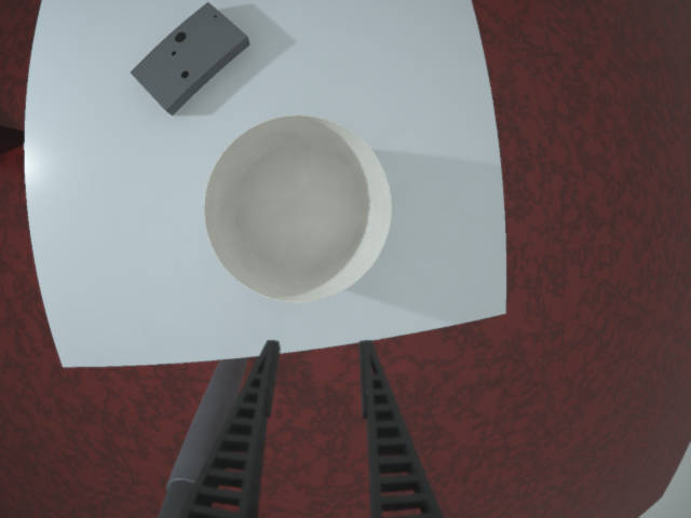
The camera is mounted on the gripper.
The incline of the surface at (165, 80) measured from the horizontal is 0°.
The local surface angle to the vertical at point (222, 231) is 10°.
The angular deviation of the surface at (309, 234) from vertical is 90°.
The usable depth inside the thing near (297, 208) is 9.2 cm.
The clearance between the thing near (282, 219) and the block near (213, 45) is 12.8 cm.
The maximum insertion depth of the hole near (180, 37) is 1.5 cm.
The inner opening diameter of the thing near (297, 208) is 20.0 cm.
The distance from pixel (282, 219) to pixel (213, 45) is 26.0 cm.
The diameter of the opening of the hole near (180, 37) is 1.7 cm.
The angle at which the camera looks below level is 78°.
